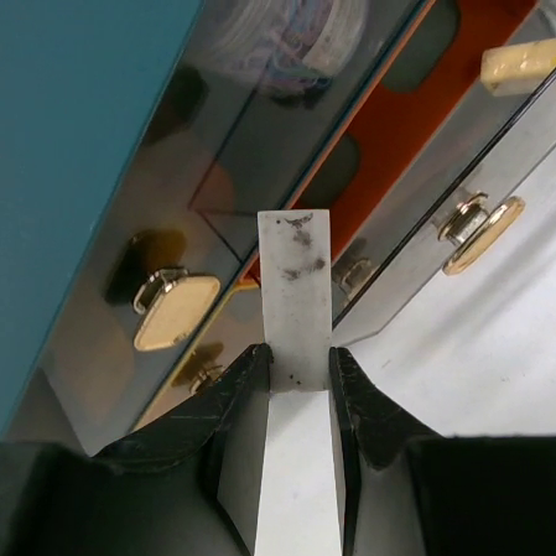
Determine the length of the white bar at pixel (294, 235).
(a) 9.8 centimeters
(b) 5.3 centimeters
(b) 5.3 centimeters
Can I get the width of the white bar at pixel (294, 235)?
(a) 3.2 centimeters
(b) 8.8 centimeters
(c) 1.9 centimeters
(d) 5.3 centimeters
(c) 1.9 centimeters
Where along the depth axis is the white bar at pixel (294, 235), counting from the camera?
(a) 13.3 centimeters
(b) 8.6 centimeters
(a) 13.3 centimeters
